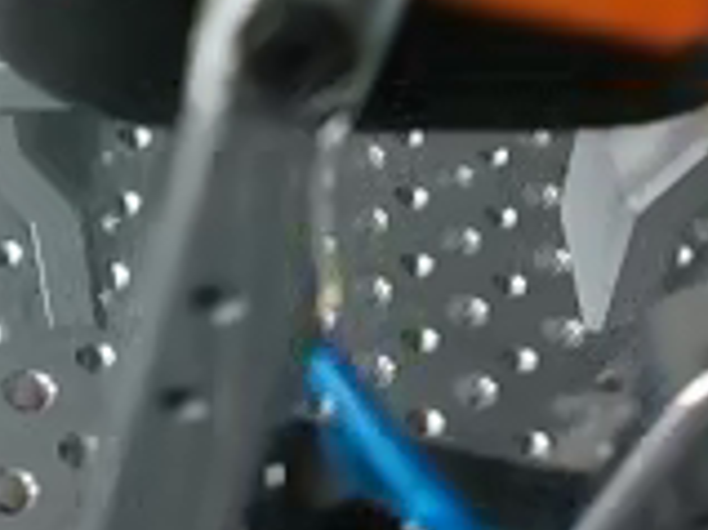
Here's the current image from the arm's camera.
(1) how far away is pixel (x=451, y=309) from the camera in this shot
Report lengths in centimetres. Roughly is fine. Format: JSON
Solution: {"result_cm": 27}
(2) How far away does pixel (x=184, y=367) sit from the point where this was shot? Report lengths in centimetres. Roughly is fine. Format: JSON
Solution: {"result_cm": 6}
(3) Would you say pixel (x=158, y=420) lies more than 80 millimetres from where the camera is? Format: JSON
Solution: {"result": false}
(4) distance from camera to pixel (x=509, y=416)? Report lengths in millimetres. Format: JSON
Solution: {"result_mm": 252}
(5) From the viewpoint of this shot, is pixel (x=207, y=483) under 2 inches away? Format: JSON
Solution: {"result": false}
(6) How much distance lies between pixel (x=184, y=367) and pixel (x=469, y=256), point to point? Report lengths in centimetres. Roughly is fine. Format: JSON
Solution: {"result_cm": 22}
